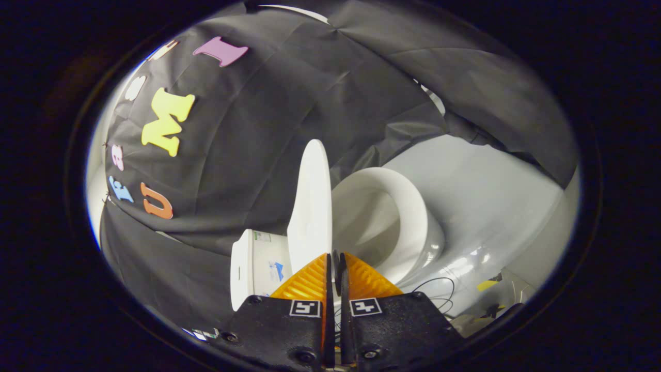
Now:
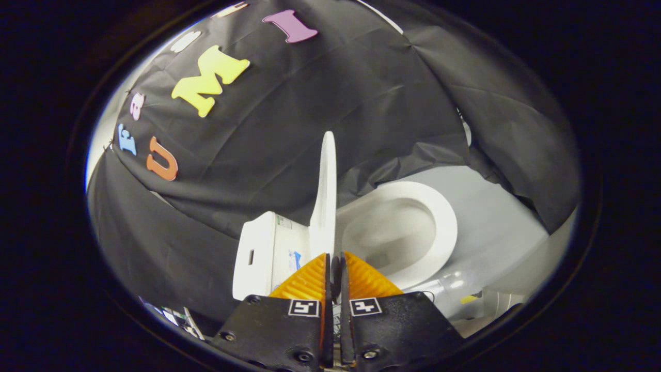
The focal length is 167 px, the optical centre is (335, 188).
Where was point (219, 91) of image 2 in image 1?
[179, 129]
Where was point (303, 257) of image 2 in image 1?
[285, 267]
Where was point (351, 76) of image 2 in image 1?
[292, 79]
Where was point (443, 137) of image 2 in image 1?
[411, 111]
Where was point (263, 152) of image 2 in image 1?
[238, 174]
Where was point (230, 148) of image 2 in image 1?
[208, 177]
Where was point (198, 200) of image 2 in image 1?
[200, 231]
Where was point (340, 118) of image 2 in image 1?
[299, 122]
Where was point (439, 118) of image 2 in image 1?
[399, 93]
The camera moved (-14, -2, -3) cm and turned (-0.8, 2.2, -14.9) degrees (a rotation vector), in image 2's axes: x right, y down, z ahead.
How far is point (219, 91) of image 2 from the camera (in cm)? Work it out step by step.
Match in image 1: (179, 129)
Lens distortion: too large to triangulate
Estimated depth ≈ 49.0 cm
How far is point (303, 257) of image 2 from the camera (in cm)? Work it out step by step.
Match in image 1: (285, 267)
Lens distortion: too large to triangulate
Estimated depth ≈ 50.7 cm
